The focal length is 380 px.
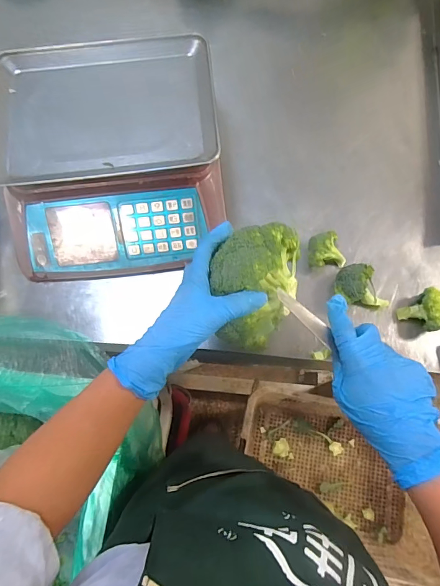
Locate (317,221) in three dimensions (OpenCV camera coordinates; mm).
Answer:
(156, -114, 622)

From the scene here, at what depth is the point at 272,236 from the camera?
403mm

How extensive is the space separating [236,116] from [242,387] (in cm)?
84.7

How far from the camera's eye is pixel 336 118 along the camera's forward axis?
0.674 m

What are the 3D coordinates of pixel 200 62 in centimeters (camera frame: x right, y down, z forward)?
(-2.9, -34.1, 58.7)

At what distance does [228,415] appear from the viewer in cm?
130.8

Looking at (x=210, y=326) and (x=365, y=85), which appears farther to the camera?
(x=365, y=85)

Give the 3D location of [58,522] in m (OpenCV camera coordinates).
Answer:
(-0.146, 0.208, 0.336)

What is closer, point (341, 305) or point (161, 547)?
point (161, 547)

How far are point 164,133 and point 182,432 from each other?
79.7 cm

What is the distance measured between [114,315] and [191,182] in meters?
0.235

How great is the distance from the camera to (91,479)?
358 mm

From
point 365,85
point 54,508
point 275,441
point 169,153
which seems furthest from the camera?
point 275,441

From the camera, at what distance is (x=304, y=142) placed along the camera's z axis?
0.660 m

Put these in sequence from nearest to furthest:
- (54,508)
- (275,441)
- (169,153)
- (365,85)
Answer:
(54,508) → (169,153) → (365,85) → (275,441)

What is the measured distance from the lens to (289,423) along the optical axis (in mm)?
1272

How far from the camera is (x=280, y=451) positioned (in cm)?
124.7

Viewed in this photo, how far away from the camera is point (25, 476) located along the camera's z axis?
0.312 meters

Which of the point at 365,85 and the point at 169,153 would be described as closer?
the point at 169,153

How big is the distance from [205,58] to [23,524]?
620 millimetres

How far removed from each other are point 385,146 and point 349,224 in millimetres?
159

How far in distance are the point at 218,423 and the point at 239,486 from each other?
3.186ft

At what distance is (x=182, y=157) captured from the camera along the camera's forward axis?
0.552 meters
